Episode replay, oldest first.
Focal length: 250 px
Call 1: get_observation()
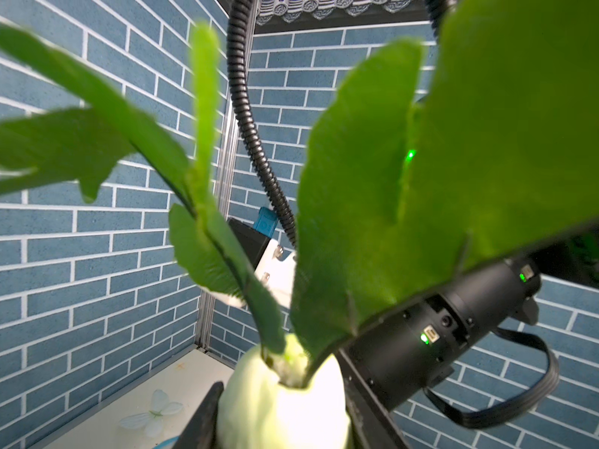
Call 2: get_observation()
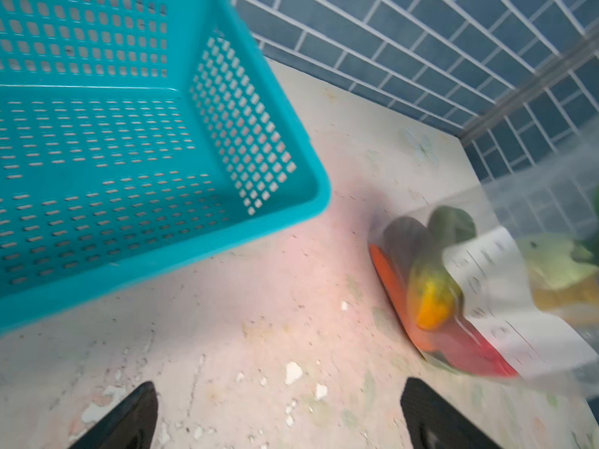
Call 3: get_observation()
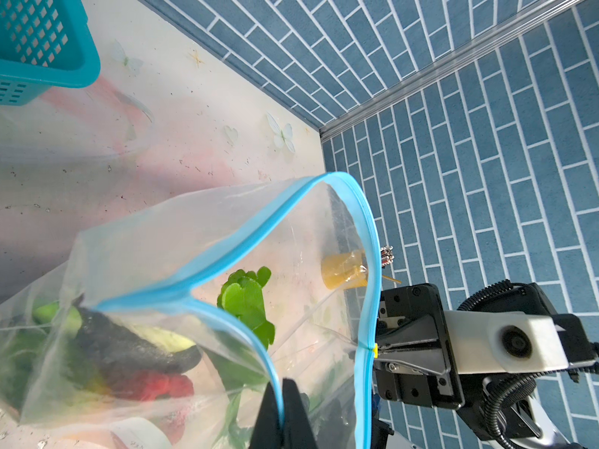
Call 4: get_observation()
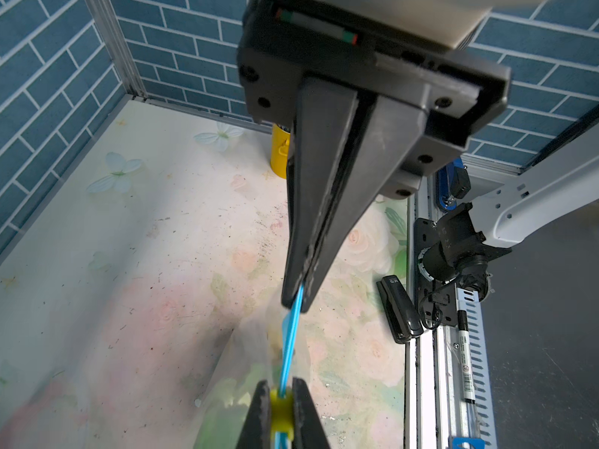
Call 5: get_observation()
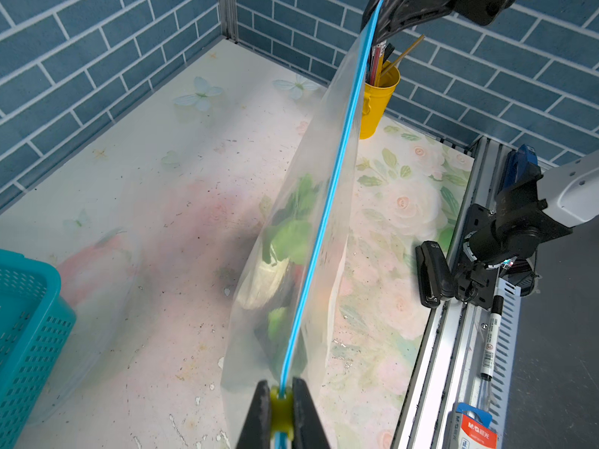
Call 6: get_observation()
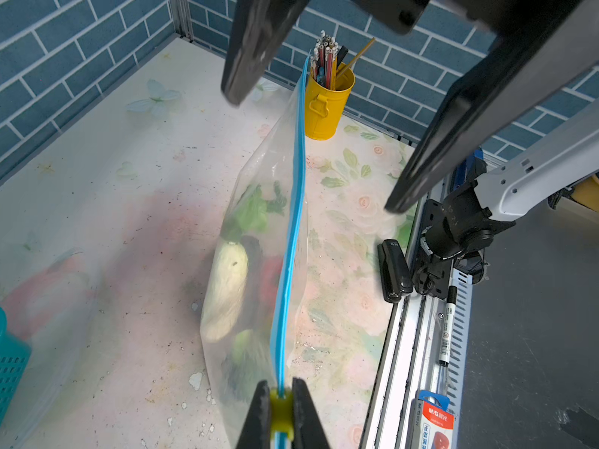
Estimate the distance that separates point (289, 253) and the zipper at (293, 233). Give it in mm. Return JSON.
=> {"value_mm": 7}
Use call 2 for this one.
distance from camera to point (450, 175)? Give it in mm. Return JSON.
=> {"value_mm": 625}
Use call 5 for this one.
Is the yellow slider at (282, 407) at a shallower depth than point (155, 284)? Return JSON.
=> {"value": true}
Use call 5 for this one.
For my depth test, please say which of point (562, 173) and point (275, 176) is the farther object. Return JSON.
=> {"value": "point (275, 176)"}
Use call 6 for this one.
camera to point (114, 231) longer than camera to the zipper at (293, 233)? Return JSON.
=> {"value": true}
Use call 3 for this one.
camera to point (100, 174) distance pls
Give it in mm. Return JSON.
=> {"value_mm": 303}
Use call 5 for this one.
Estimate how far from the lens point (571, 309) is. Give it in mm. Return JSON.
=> {"value_mm": 476}
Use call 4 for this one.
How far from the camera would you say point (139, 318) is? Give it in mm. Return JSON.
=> {"value_mm": 383}
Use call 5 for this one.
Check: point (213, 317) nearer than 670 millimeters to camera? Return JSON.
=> {"value": true}
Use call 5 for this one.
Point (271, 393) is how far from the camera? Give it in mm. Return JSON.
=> {"value_mm": 78}
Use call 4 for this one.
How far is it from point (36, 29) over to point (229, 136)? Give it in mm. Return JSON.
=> {"value_mm": 360}
